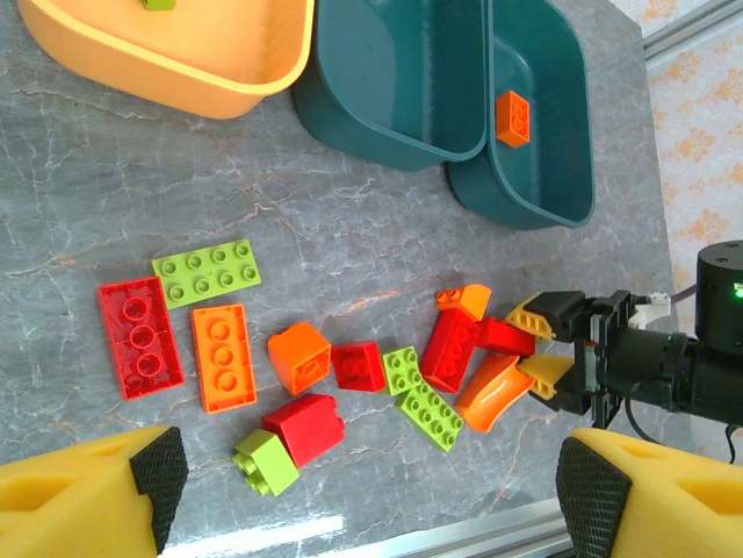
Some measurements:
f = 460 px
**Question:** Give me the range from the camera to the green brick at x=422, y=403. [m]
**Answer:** 0.37 m

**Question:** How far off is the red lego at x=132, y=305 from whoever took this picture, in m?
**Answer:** 0.26 m

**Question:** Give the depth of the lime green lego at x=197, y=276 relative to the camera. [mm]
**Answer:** 287 mm

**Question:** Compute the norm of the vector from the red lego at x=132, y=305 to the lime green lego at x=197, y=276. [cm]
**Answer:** 4 cm

